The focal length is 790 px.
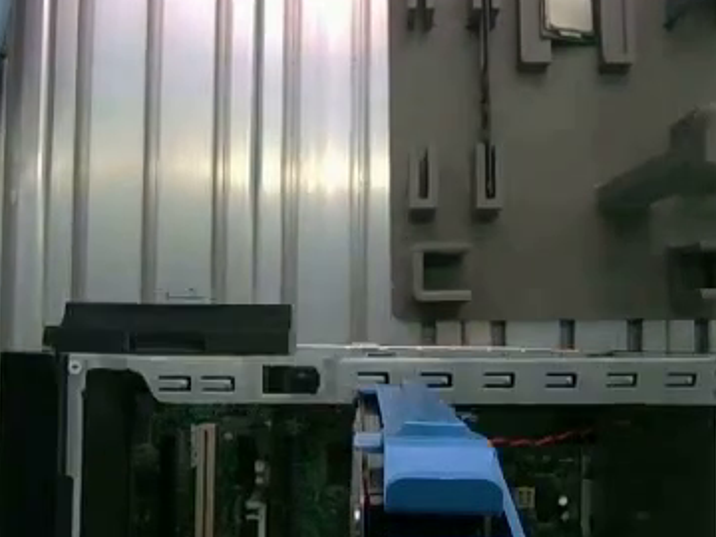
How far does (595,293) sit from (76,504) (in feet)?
0.981

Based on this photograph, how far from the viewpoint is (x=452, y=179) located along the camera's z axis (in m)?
0.450

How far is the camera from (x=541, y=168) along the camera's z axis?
0.452 metres

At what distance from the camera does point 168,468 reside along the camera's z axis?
419 millimetres

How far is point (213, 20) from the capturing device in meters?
0.465

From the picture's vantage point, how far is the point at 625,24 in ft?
1.478

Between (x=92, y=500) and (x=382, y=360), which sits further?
(x=92, y=500)

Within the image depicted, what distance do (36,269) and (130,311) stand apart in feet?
0.562

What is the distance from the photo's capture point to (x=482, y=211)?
43.3 centimetres

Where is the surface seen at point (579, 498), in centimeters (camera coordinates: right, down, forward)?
(12.1, 12.6, 42.5)

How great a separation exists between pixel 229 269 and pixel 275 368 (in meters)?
0.186

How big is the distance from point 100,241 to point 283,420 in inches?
5.78

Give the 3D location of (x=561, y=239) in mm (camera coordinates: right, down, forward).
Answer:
(116, -16, 449)

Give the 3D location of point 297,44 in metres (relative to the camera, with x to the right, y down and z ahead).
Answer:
(-0.035, -0.130, 0.466)

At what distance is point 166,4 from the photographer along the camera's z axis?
1.528 feet

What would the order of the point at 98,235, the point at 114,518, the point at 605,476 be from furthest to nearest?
the point at 98,235
the point at 605,476
the point at 114,518

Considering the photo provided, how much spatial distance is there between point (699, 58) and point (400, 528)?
426 mm

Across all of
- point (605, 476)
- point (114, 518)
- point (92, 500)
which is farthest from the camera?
point (605, 476)

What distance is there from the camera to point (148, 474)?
1.376ft

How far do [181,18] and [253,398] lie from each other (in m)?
0.278

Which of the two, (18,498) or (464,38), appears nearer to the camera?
(18,498)

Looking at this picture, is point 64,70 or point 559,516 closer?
point 559,516

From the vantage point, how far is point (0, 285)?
450 mm
